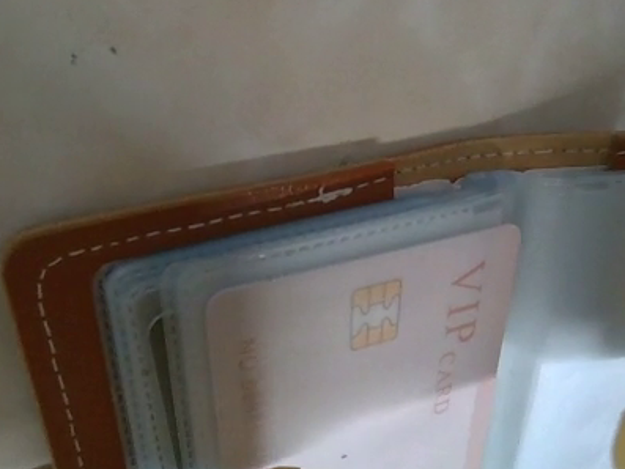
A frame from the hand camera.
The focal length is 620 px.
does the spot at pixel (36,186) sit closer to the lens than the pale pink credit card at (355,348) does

Yes

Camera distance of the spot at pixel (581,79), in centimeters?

About 11.5 centimeters from the camera.

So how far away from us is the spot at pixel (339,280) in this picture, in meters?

Looks like 0.090 meters.

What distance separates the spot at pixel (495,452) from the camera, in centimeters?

Close to 12.9 centimeters.

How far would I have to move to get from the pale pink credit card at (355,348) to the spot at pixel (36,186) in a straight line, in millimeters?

Estimated: 52 millimeters.

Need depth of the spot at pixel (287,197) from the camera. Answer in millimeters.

Estimated at 89 millimeters.

